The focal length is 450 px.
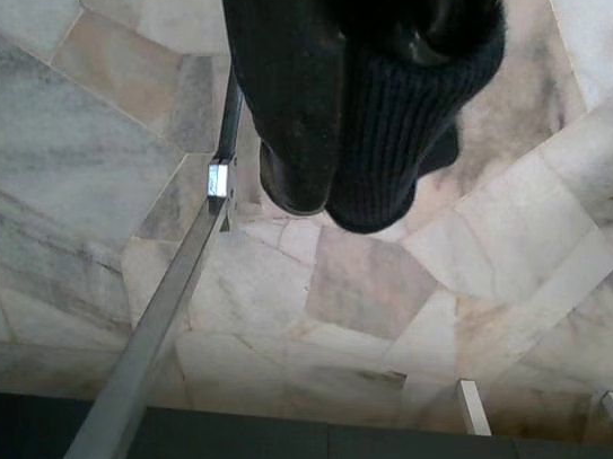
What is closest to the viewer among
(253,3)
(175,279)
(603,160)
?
(253,3)

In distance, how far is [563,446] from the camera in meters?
0.859

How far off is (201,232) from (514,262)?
71.8cm

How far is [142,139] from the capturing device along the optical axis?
2.535 ft

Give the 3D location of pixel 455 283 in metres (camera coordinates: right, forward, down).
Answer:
(0.309, 0.924, 0.112)

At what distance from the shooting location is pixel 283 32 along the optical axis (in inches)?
3.20

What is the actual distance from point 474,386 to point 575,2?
828 millimetres

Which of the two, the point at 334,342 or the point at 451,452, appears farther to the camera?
the point at 334,342

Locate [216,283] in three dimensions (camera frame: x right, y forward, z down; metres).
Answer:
(-0.185, 0.941, 0.111)

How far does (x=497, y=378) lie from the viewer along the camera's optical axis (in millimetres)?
1078

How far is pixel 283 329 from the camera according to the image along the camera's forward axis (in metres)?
1.008

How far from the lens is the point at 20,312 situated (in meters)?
0.999

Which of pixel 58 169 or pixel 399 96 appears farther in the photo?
pixel 58 169

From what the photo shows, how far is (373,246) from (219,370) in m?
0.497

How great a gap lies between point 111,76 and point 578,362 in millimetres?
1149

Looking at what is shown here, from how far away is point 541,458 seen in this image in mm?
832

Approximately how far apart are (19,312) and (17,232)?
0.710ft

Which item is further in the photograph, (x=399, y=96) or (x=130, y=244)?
(x=130, y=244)

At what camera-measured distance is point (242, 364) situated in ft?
3.525

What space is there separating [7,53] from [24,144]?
151mm

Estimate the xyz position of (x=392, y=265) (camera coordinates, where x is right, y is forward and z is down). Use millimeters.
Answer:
(173, 904, 72)

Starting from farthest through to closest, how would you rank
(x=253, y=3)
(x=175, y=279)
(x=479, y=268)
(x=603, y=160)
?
(x=479, y=268)
(x=603, y=160)
(x=175, y=279)
(x=253, y=3)

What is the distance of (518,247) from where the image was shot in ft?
2.854
